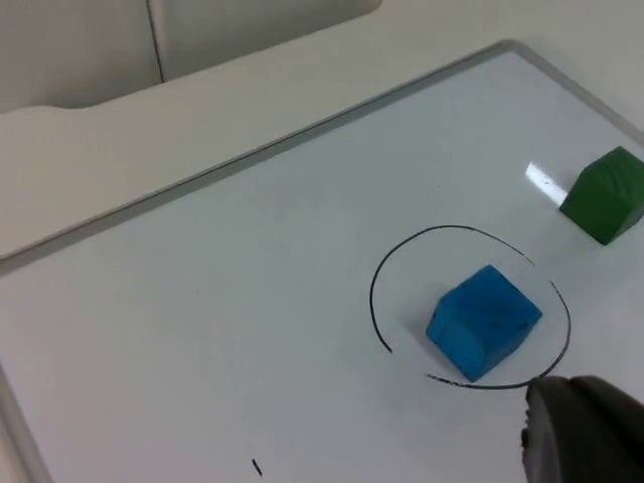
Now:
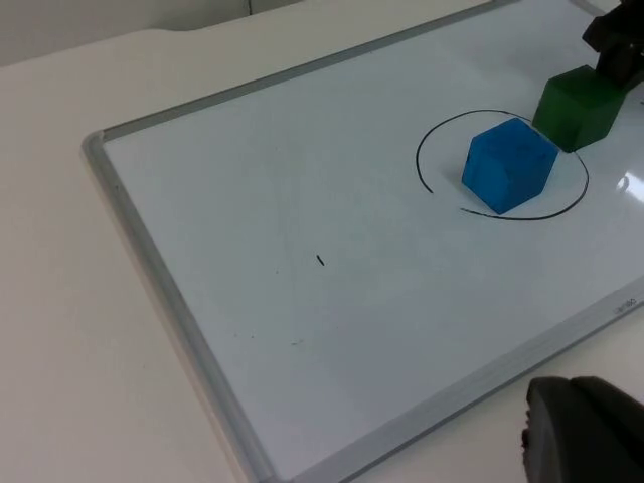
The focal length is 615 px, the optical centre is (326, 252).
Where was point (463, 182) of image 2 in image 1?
[428, 335]
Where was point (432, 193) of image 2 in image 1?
[391, 352]
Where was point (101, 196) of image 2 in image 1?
out of view
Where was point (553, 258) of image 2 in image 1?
hidden
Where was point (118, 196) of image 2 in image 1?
out of view
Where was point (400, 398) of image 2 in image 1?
out of view
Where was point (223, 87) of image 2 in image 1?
[132, 194]
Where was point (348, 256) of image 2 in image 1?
[292, 456]
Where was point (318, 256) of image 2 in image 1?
[254, 461]
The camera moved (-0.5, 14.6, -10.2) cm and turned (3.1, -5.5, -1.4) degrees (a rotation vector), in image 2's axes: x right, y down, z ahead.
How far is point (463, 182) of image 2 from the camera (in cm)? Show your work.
Match in image 1: (428, 335)
Lens distortion: small
Without the rotation = (428, 335) rotated by (-3.1, 5.5, 1.4) degrees = (489, 375)
Parallax in y = 375 − 182 = 193 px
Pixels from centre = 375 − 252 = 123 px
Depth = (focal length × move down − pixels from centre × move ahead) ÷ parallax = (615 × 14.6 − 123 × (-10.2)) ÷ 193 = (8979 − (-1254.6)) ÷ 193 = 10233.6 ÷ 193 = 53.0 cm
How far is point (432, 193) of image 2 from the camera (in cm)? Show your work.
Match in image 1: (391, 352)
Lens distortion: small
Without the rotation = (391, 352) rotated by (-3.1, 5.5, 1.4) degrees = (450, 391)
Parallax in y = 391 − 193 = 198 px
Pixels from centre = 391 − 252 = 139 px
Depth = (focal length × move down − pixels from centre × move ahead) ÷ parallax = (615 × 14.6 − 139 × (-10.2)) ÷ 198 = (8979 − (-1417.8)) ÷ 198 = 10396.8 ÷ 198 = 52.5 cm
